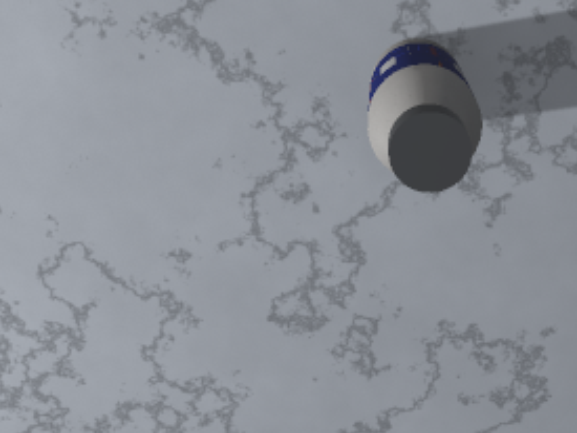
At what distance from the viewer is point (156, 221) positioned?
0.435m

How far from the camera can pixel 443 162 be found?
280 mm

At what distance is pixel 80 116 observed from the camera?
419mm

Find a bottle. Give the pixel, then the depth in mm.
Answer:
(422,116), 275 mm

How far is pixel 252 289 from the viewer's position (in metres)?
0.443

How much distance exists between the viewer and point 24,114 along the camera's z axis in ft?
1.384

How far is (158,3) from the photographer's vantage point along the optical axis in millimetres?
394
